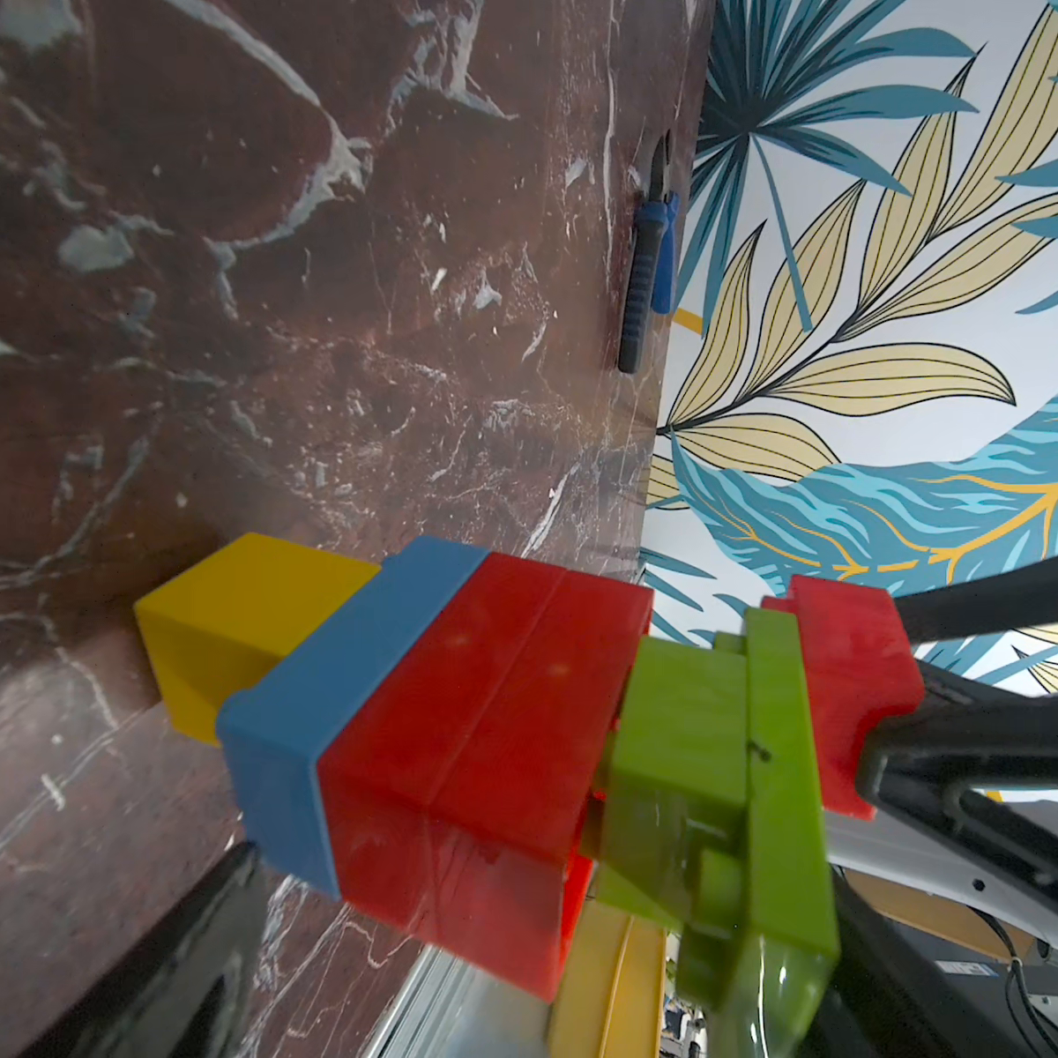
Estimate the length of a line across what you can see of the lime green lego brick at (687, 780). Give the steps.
Physical size ≈ 1.9 cm
Endpoints: (610, 772), (747, 787)
Size in pixels = √((747 - 610)² + (787 - 772)²) = 138 px
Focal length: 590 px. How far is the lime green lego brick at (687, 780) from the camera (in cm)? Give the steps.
Distance = focal length · physical size / size in pixels = 590 · 1.9 / 138 = 8.1 cm
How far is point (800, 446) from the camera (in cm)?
67.4
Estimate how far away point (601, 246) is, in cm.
37.1
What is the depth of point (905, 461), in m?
0.634
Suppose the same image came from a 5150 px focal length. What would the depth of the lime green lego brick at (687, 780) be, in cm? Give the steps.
Distance = focal length · physical size / size in pixels = 5150 · 1.9 / 138 = 70.9 cm
